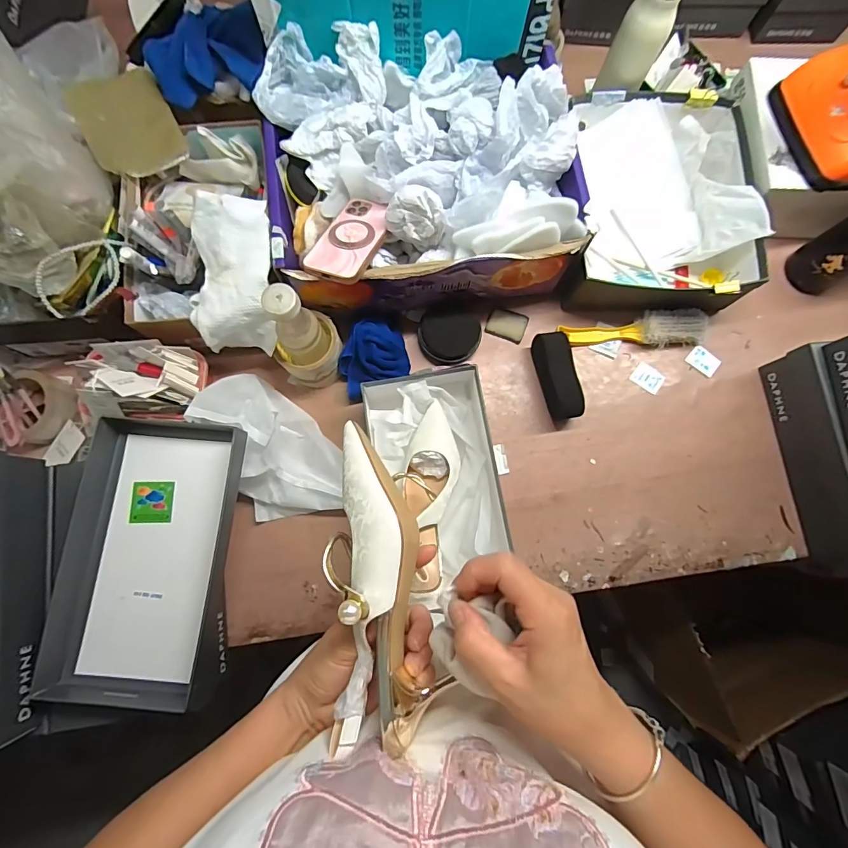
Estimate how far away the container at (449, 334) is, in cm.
63.9
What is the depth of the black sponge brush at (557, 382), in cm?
61.6
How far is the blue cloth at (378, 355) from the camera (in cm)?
61.9
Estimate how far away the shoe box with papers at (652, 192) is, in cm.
64.3
